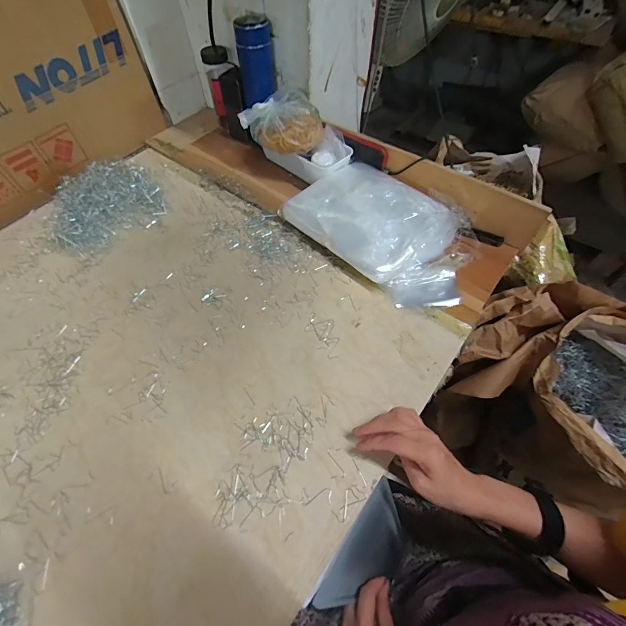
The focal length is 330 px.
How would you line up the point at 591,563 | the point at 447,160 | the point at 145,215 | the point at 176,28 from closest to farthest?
the point at 591,563
the point at 145,215
the point at 176,28
the point at 447,160

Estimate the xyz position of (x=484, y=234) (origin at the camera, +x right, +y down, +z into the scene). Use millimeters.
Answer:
(305, -140, 583)

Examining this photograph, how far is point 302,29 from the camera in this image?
0.558 meters

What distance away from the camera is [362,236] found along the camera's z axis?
530 millimetres

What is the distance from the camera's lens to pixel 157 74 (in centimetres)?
70.5

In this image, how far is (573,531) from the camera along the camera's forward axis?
1.098ft

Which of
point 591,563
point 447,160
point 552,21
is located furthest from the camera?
point 552,21

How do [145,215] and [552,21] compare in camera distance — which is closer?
[145,215]

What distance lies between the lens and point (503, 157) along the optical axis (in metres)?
0.912

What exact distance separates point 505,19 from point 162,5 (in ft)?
4.725

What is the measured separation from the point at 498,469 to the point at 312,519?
560 millimetres

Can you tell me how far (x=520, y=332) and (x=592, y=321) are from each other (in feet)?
0.398

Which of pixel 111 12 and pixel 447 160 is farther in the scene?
pixel 447 160

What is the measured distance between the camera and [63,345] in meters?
0.479

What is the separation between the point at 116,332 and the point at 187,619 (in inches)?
14.33

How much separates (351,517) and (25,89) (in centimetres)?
81.5

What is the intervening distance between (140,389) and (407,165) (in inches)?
22.76

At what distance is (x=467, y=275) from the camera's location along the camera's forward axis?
0.533 meters

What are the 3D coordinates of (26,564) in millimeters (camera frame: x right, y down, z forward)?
(-298, 261, 341)

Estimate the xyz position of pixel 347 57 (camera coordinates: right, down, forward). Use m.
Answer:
(0.072, -0.526, 0.673)

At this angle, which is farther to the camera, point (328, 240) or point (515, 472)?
point (515, 472)

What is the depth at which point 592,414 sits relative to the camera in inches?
19.97

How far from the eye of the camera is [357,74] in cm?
72.1
